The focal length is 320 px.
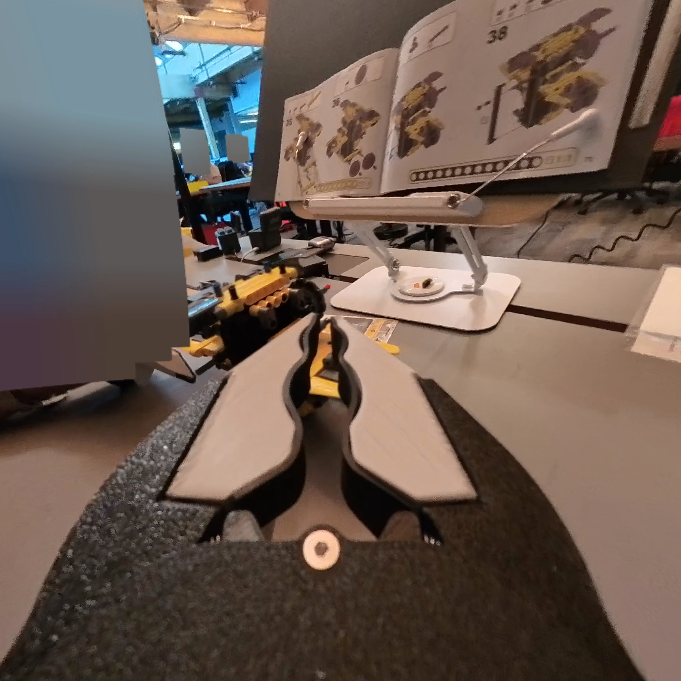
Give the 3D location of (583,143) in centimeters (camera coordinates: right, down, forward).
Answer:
(16.1, -13.1, 22.1)

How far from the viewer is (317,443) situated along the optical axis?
0.250 metres

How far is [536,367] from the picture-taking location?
0.291 metres

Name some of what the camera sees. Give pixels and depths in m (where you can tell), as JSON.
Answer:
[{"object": "open instruction booklet", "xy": [441, 105], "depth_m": 0.270}, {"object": "model", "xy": [318, 385]}]

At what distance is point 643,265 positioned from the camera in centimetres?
203.7

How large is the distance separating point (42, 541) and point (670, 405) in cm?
45.3

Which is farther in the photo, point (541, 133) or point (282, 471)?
point (541, 133)

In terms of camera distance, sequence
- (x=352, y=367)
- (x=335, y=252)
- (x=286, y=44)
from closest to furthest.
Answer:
(x=352, y=367) → (x=286, y=44) → (x=335, y=252)

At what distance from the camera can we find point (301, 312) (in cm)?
23.4

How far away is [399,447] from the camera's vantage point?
7.4cm

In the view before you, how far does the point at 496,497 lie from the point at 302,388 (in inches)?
2.38

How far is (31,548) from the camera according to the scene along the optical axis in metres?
0.204

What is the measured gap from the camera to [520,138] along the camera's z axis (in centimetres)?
24.1

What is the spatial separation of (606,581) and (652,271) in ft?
1.379

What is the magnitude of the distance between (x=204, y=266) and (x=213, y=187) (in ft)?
9.932

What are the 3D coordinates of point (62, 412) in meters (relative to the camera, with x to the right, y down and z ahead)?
(-0.304, 0.079, 0.332)

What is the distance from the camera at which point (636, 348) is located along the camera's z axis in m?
0.294

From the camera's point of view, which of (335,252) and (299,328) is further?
(335,252)
